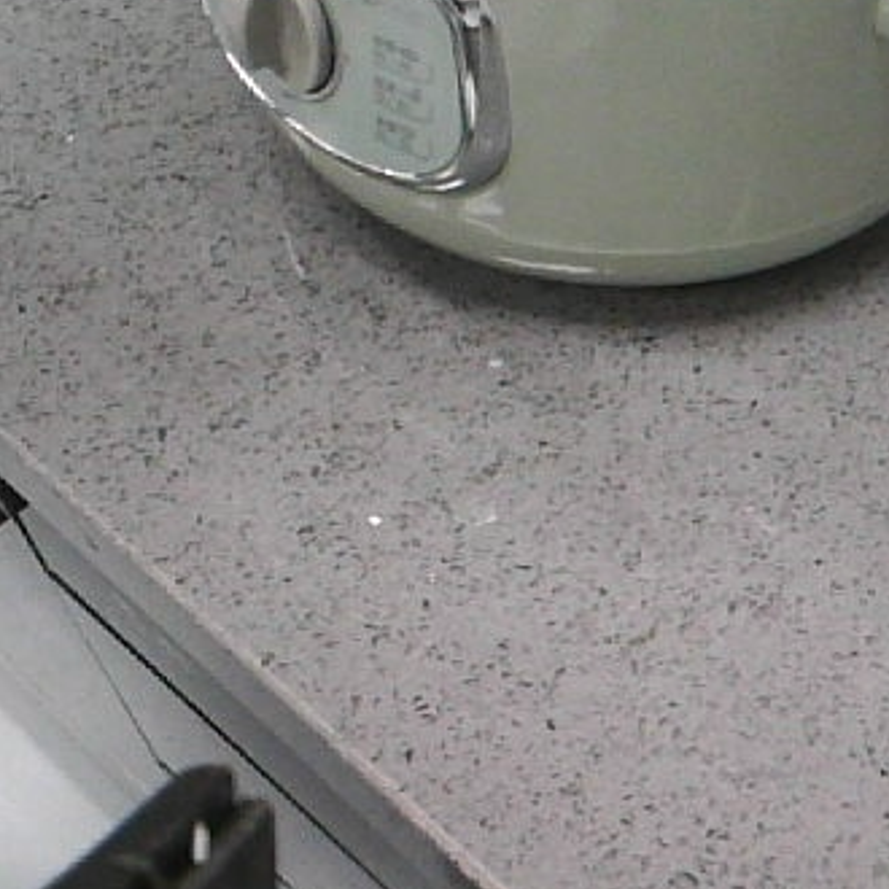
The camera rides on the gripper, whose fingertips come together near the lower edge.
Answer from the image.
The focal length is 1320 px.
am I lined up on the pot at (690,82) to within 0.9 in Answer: Nope
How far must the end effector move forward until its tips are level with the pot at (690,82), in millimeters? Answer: 240 mm more.
